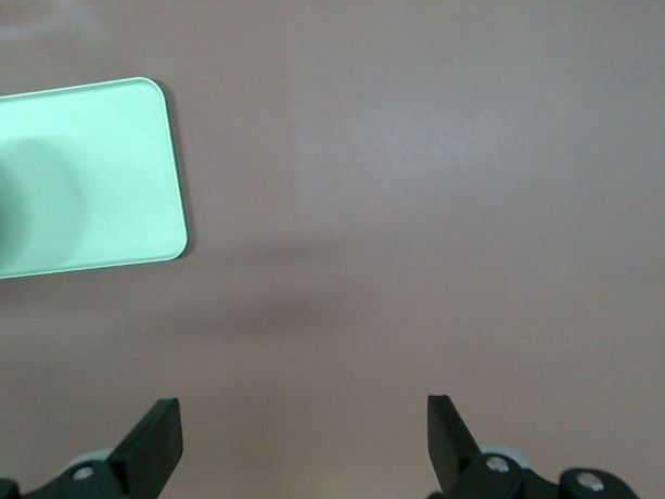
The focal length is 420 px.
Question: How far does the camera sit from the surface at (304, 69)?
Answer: 58.5 cm

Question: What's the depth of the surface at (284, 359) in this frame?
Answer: 65.2 cm

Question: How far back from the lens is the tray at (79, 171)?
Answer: 62.3 cm

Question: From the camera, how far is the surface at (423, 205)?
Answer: 60.3 cm

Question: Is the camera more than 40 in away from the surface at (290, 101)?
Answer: No

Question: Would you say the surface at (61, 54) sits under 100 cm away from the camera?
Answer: Yes

